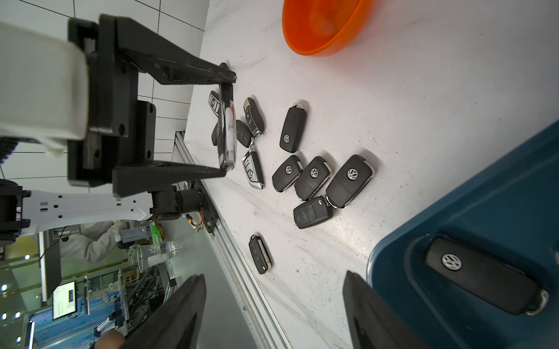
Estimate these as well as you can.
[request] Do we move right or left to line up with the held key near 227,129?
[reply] left
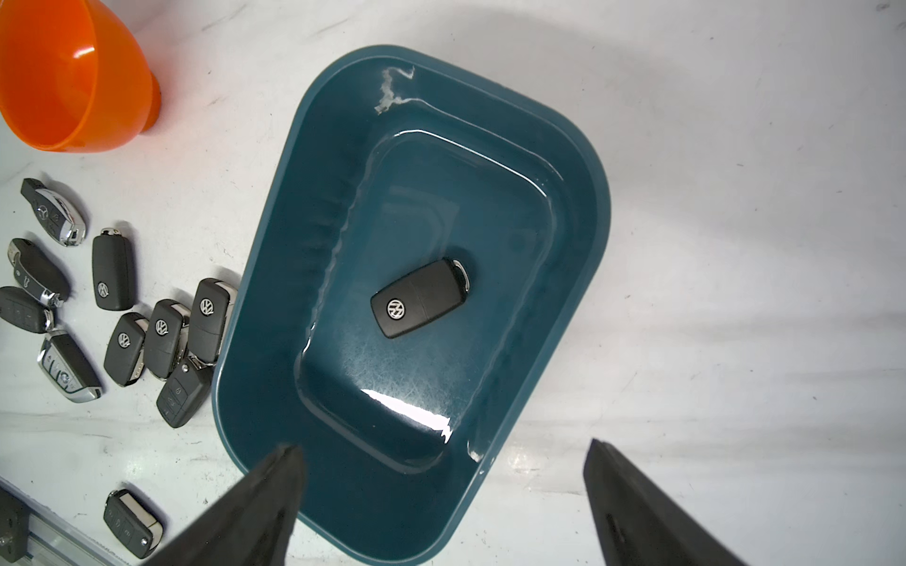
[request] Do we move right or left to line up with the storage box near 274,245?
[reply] left
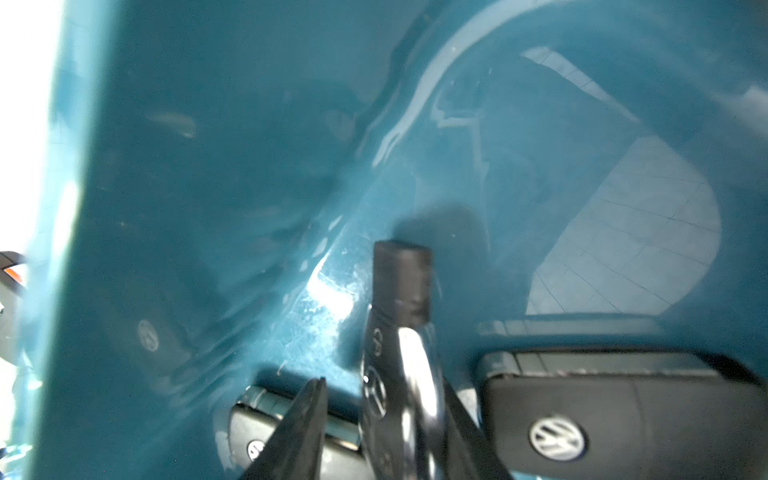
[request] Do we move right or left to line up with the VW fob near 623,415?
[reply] right
